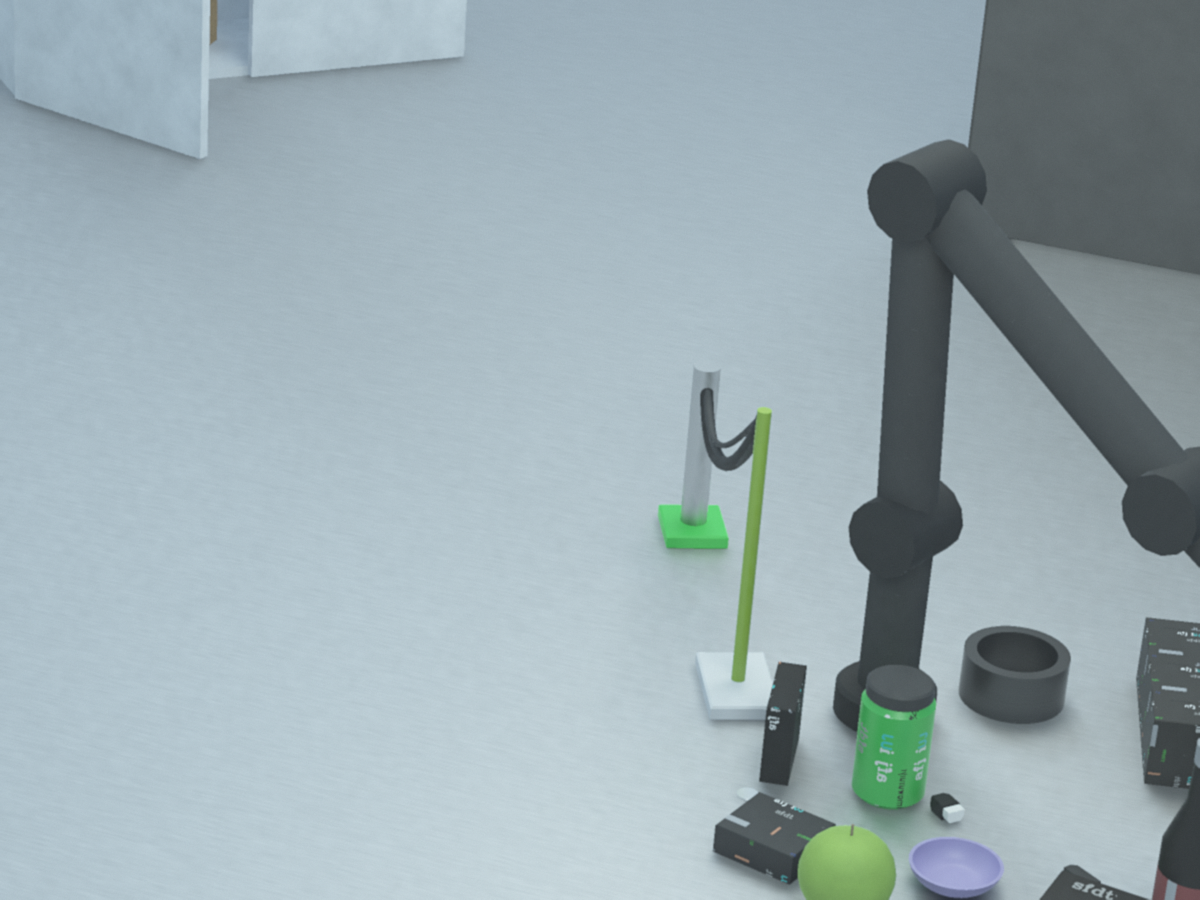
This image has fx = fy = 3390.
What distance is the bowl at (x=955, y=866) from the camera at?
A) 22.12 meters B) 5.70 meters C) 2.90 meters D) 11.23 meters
C)
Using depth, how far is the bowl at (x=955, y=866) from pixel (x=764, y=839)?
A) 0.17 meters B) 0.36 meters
A)
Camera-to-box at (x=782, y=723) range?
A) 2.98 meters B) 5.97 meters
A)
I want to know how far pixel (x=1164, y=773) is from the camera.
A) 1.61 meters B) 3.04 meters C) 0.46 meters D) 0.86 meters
B)
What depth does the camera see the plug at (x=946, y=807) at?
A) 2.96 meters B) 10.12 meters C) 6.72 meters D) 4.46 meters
A)
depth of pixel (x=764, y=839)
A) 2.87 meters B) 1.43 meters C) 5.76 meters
A)
